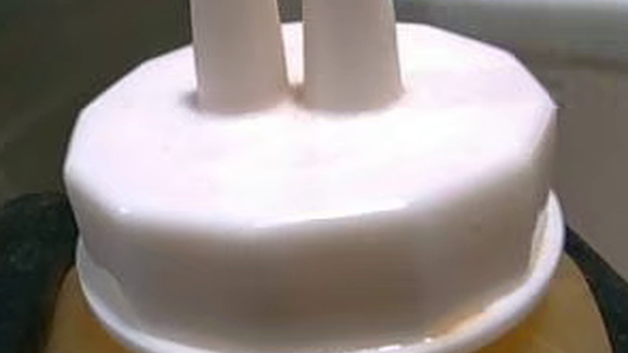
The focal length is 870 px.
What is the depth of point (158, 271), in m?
0.058
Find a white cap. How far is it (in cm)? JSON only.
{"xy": [309, 211], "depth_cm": 5.3}
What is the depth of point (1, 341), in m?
0.062
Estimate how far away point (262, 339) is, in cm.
5.6
